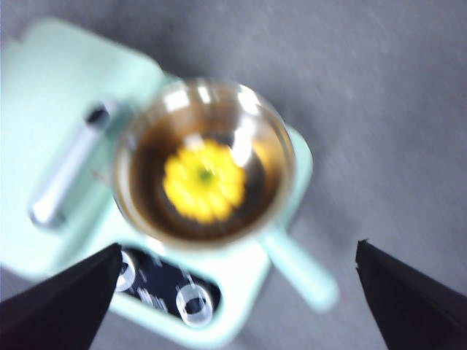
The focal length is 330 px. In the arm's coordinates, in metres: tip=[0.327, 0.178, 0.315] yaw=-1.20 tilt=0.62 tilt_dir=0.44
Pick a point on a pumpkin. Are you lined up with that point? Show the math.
Pumpkin: at (204, 181)
Going straight down, the gripper lands at: (249, 254)
Offset right in the picture ≈ -0.040 m
Offset up in the picture ≈ 0.065 m
Picture right, in the arm's axes = (cos(yaw), sin(yaw)) = (cos(-1.20), sin(-1.20)) = (0.362, -0.932)
Picture up, in the arm's axes = (-sin(yaw), cos(yaw)) = (0.932, 0.362)
Move = offset right × picture right + offset up × picture up = -0.040 × (0.362, -0.932) + 0.065 × (0.932, 0.362) = (0.046, 0.061) m
Target = tip + move = (0.327, 0.178) + (0.046, 0.061) = (0.373, 0.239) m
Distance to move = √(0.046² + 0.061²) = 0.076 m
Lined up (within 0.02 m)? 0.076 ≥ 0.02, so no
